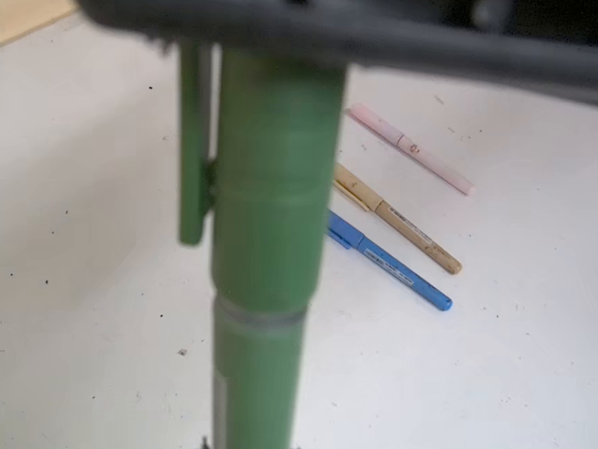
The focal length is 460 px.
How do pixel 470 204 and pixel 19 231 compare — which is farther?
pixel 470 204

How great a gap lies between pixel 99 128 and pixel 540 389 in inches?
16.28

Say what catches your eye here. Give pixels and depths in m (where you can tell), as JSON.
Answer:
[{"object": "tan pen", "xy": [409, 226], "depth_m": 0.400}, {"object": "blue pen", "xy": [391, 267], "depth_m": 0.376}, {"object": "pale pink pen", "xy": [415, 150], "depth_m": 0.460}, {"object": "slim green pen", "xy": [254, 397]}]

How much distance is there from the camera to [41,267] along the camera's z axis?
33.1cm

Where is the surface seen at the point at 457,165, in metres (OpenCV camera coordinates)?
(0.148, -0.054, 0.461)

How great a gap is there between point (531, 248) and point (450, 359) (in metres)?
0.13

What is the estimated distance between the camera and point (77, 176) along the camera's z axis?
0.38 m

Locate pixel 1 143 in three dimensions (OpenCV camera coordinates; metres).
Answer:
(-0.274, -0.070, 0.391)

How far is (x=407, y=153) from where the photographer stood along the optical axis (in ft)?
1.50

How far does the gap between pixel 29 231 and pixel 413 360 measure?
30.8cm

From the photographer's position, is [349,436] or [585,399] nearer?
[349,436]

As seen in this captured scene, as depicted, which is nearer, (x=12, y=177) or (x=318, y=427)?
(x=318, y=427)

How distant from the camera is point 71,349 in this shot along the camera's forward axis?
30.2 cm

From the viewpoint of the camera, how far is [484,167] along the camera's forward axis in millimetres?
464

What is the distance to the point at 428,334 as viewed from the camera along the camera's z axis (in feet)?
1.16

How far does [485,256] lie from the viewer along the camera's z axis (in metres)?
0.40

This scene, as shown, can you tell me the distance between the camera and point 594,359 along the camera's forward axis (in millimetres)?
365

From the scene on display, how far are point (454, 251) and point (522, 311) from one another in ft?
0.21
